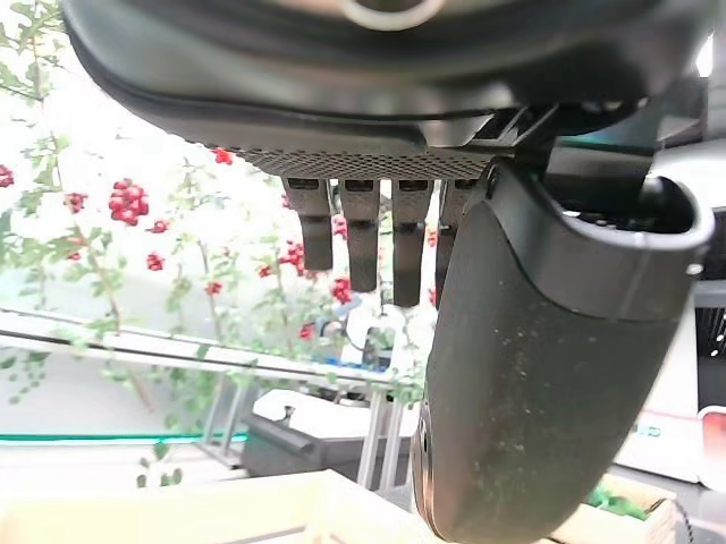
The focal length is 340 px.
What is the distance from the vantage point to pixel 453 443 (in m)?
0.085

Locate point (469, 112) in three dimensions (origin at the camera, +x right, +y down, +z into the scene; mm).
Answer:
(14, -27, 55)

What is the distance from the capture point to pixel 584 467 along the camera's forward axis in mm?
73

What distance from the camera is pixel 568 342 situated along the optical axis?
0.056m

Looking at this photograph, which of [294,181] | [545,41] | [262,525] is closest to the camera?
[545,41]

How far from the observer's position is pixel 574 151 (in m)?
0.056

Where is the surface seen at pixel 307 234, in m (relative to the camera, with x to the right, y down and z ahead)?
(-0.032, -0.022, 0.153)

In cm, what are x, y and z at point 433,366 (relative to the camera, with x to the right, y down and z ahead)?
(1.5, 2.3, 9.4)

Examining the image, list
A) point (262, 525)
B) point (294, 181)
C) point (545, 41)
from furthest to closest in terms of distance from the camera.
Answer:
point (262, 525) > point (294, 181) > point (545, 41)

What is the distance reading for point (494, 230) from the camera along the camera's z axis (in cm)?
6.4

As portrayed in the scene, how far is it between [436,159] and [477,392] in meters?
0.054

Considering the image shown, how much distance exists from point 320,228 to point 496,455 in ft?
0.368

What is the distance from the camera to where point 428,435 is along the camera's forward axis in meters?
0.098

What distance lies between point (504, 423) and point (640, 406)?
0.025m

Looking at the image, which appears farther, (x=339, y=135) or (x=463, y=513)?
(x=463, y=513)

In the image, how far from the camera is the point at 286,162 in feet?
0.293

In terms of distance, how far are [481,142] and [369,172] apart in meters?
0.032

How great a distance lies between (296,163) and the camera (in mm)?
91

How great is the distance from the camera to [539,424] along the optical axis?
6.7cm

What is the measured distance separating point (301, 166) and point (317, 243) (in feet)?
0.226

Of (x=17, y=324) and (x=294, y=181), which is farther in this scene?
(x=17, y=324)

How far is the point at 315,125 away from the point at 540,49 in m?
0.035
